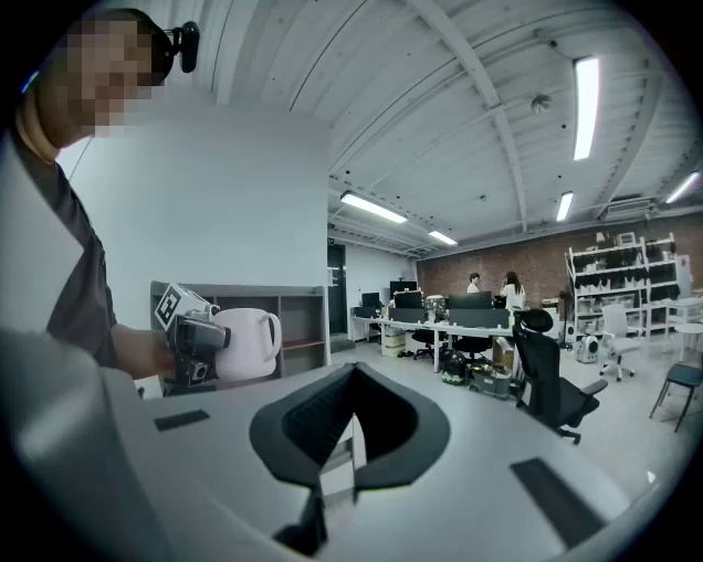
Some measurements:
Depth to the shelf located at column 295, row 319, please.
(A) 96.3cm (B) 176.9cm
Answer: (A)
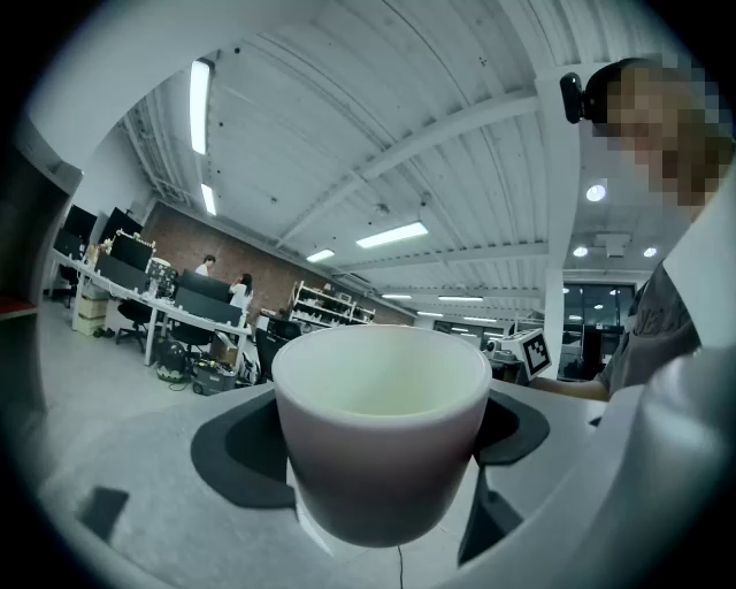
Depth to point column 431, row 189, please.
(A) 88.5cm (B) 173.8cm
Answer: (B)
